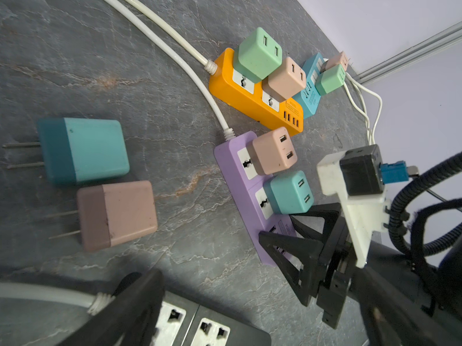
How much reach is still needed along the approach axis to get level with the purple power strip? Measure in cm.
~12.7 cm.

Is the closest approach of the TCP's axis to the purple power strip within 1 cm?
Nope.

How far laterally do the gripper fingers have to travel to be aligned with the teal plug @ (288, 188)? Measure in cm.
Right 3.7 cm.

Along the gripper's forward direction, how far do the fingertips have left to the teal plug @ (288, 188)? Measure in cm.
~11.9 cm.

